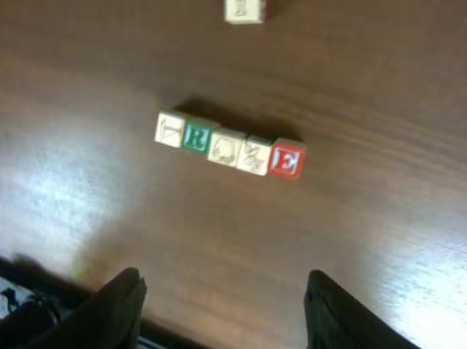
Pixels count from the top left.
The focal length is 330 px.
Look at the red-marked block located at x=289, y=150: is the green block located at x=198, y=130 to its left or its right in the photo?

left

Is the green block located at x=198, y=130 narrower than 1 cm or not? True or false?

false

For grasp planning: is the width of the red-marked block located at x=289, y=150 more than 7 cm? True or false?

false

